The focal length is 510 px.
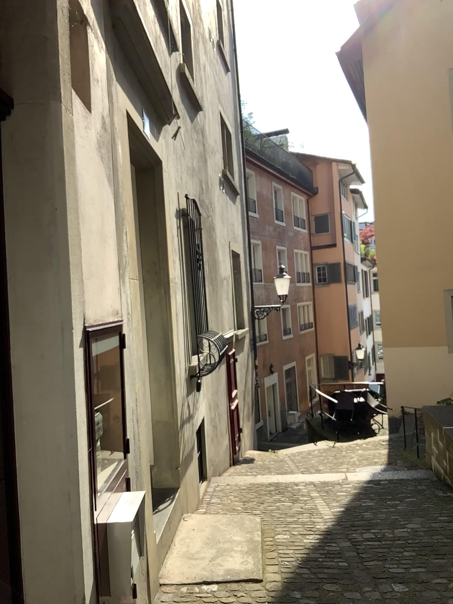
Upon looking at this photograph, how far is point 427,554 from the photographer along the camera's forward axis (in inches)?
135

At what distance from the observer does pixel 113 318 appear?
2.39 metres

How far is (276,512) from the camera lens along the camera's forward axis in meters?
4.37

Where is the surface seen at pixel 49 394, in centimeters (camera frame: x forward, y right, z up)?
(177, -62, -33)

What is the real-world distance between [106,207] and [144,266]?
6.58 feet

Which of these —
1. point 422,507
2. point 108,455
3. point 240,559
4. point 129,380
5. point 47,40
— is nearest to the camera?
point 47,40

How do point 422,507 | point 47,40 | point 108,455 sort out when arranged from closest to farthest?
1. point 47,40
2. point 108,455
3. point 422,507

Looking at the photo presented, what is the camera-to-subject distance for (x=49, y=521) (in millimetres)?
1767

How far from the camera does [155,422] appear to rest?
4.17m

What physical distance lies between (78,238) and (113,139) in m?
0.88

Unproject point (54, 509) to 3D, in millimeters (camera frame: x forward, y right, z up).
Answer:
(1768, -605, -732)

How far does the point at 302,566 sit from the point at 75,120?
2.94 metres

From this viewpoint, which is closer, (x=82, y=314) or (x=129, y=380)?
(x=82, y=314)

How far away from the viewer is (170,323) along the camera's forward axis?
4.34m

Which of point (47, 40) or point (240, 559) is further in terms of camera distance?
point (240, 559)

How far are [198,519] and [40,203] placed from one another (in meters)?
3.16

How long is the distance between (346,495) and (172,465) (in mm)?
1764

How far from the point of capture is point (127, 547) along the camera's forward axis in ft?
6.93

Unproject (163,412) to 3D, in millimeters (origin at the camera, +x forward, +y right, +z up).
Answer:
(4223, -540, -941)

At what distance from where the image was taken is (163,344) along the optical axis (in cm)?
430

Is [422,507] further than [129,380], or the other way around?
[422,507]

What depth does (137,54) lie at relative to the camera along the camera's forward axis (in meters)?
3.22

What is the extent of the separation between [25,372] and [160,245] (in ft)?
9.15
